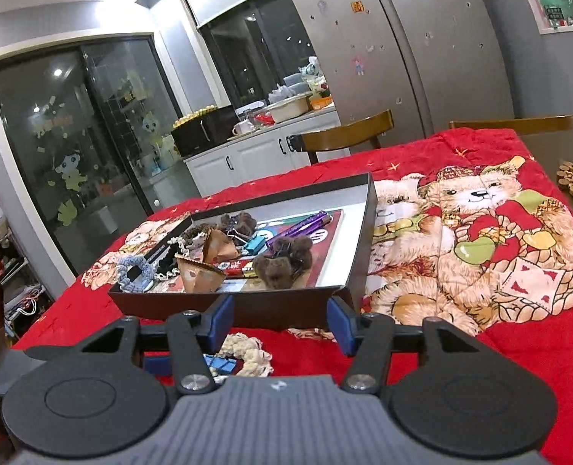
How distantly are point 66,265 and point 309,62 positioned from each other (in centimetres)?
207.0

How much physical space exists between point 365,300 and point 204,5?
8.983ft

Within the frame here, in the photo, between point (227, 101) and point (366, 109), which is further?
point (227, 101)

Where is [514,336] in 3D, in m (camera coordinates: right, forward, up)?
(0.144, 0.127, -0.066)

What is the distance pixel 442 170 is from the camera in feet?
1.181

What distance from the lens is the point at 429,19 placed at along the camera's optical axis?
0.900 m

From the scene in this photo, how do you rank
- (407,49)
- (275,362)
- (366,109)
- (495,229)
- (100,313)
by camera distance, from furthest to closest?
(366,109) > (407,49) > (100,313) > (495,229) > (275,362)

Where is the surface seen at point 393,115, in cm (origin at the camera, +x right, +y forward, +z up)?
(52.2, 122.4, 56.8)

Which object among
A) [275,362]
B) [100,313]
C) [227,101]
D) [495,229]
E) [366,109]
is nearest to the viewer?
[275,362]

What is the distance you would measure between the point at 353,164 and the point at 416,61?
0.958 m

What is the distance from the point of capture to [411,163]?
0.419m

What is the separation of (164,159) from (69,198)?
37.79 inches

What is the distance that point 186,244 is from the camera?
0.423m

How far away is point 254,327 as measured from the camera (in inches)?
9.28

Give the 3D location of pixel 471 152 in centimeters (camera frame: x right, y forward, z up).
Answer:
(30.0, 37.6, 12.9)

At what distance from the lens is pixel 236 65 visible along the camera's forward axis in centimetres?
214.3

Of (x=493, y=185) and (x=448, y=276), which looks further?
(x=493, y=185)

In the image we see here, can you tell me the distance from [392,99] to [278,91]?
2.820ft

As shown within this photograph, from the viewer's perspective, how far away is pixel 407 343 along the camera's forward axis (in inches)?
3.27

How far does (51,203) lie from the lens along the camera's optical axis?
1296 millimetres

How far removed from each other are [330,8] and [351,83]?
408mm

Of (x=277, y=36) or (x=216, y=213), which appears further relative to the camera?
(x=277, y=36)

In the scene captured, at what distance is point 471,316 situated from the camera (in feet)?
0.526
